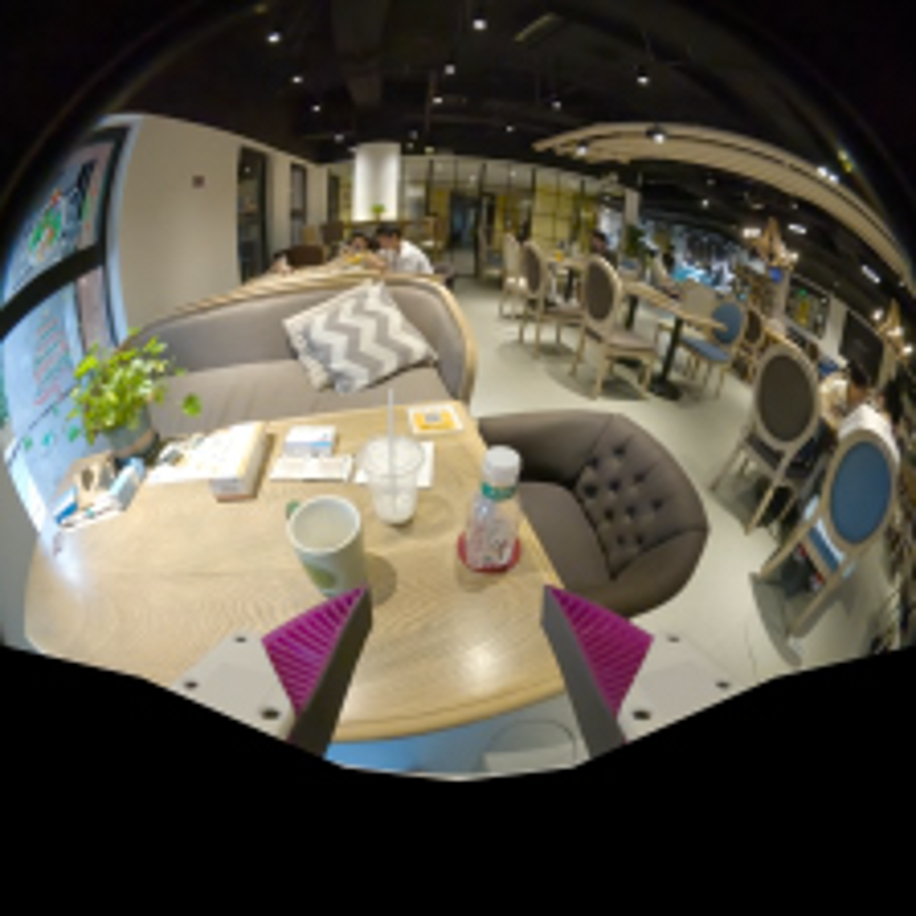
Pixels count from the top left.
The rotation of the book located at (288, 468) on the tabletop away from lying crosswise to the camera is 2°.
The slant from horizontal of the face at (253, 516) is 0°.
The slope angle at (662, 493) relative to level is 61°.
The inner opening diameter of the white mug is 7.8 cm.
